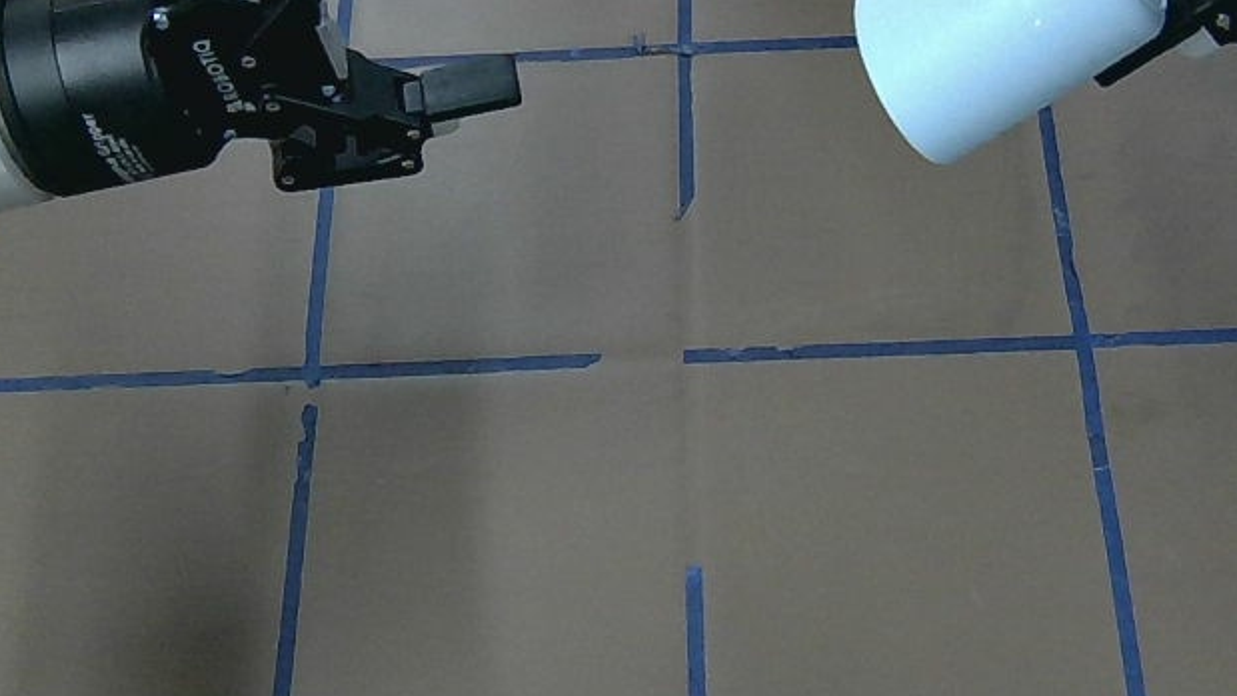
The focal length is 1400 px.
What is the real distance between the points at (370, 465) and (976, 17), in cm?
53.0
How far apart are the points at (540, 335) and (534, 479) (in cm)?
9.9
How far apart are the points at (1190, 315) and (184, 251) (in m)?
0.66
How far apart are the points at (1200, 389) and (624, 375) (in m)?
0.35
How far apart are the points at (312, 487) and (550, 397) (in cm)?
15.7
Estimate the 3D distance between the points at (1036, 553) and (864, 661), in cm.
12.2
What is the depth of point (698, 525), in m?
0.84
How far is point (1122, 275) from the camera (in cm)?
89.6
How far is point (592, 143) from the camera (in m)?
0.95
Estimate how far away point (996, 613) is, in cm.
80.6
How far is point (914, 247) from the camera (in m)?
0.91
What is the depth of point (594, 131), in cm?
95.7
